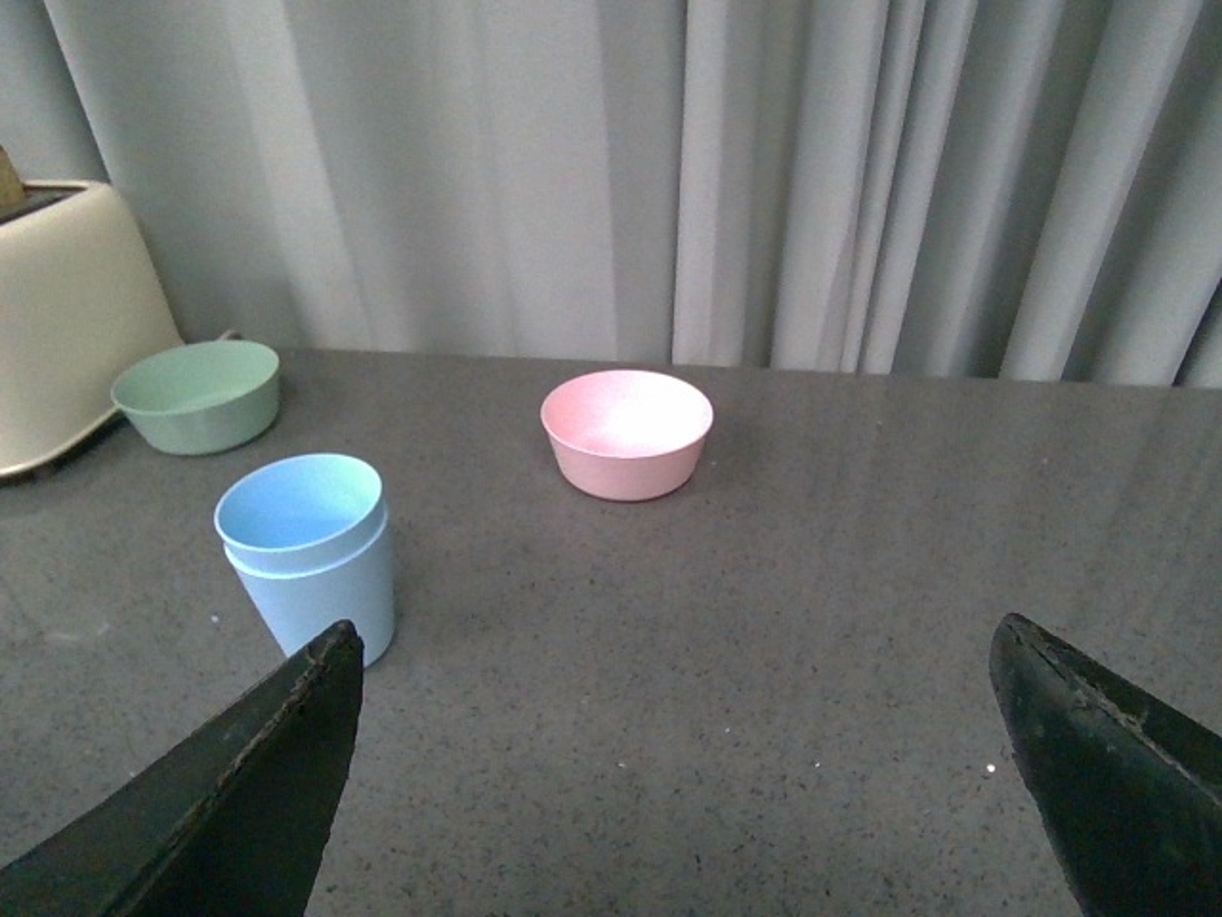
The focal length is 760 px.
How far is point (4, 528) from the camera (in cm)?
50.6
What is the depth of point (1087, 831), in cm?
8.2
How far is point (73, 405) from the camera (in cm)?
58.6
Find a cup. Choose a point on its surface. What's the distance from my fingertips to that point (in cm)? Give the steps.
Where the fingertips would meet: pixel (671, 638), depth ≈ 10.0 cm
Cup: pixel (302, 524), depth ≈ 40.9 cm
Ahead = object depth - fingertip depth = 40.9 - 10.0 = 30.9 cm
Right of the fingertips ≈ -17.4 cm
Down from the fingertips ≈ 0.8 cm
Straight-line distance = sqrt(ahead^2 + right^2 + down^2) = sqrt(30.9^2 + (-17.4)^2 + 0.8^2) = 35.5 cm
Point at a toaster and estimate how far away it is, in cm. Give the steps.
Location: (83, 300)
Edges: (90, 182), (90, 432)
Size in pixels = 432 - 182 = 250 px
Physical size ≈ 20.5 cm
Distance = focal length * physical size / size in pixels = 760 * 20.5 / 250 = 62.3 cm
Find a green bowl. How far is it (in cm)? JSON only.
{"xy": [218, 405], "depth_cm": 55.6}
